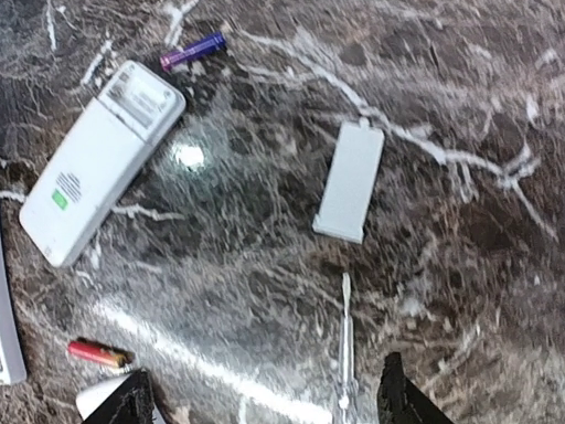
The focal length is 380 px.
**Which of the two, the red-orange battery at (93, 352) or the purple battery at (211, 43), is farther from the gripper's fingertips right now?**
the purple battery

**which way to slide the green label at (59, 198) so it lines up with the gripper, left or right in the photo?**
right

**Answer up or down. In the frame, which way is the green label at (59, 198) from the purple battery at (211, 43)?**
down

